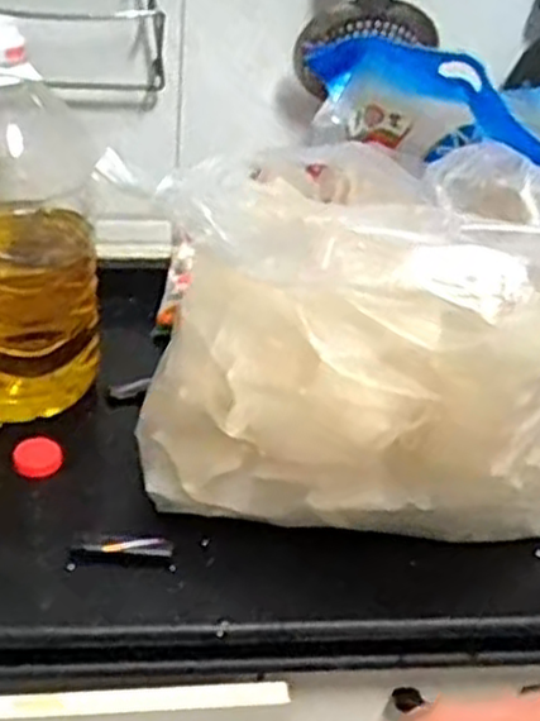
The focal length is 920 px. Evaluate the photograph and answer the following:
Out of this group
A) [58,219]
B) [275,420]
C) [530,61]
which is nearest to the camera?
[275,420]

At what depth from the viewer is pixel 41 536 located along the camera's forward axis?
89.8cm

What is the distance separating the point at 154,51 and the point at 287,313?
0.381 meters

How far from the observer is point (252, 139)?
0.953 m

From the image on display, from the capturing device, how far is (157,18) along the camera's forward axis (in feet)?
2.746

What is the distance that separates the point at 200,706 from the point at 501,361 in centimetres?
33.8

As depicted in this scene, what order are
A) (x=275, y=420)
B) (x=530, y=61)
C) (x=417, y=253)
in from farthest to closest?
(x=530, y=61) → (x=275, y=420) → (x=417, y=253)

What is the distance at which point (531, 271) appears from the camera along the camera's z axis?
1.951ft

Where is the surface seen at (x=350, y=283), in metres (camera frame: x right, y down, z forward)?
(0.052, -0.050, 0.601)

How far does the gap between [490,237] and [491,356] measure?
2.95 inches

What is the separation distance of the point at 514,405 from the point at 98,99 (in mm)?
526

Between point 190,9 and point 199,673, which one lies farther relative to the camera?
point 190,9

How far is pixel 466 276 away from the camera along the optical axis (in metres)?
0.579

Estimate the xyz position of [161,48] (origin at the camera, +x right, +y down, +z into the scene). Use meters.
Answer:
(-0.106, -0.303, 0.881)

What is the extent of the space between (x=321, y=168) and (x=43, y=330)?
29.0 centimetres

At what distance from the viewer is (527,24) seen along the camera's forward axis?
92.9 centimetres

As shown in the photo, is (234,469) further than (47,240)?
No

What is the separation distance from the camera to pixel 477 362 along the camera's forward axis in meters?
0.592

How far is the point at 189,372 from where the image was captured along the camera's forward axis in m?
0.667

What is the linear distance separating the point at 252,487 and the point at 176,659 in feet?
0.460

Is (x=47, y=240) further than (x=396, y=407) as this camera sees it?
Yes

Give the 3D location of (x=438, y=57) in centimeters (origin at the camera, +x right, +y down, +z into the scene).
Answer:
(13.8, -25.1, 76.9)

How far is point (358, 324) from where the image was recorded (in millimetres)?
605
